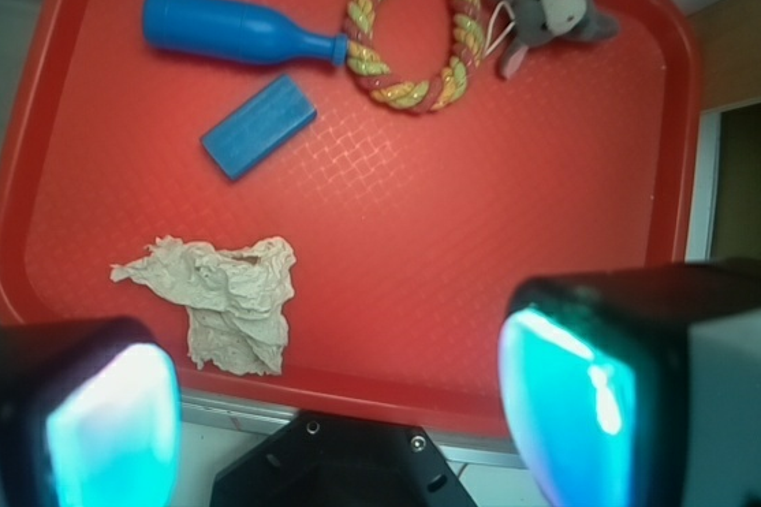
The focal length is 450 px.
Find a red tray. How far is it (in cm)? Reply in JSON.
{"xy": [55, 111], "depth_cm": 22.7}
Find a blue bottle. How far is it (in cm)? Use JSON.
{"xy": [234, 26], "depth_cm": 22.1}
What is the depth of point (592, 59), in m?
0.268
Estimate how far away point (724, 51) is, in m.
0.250
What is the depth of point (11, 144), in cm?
21.1
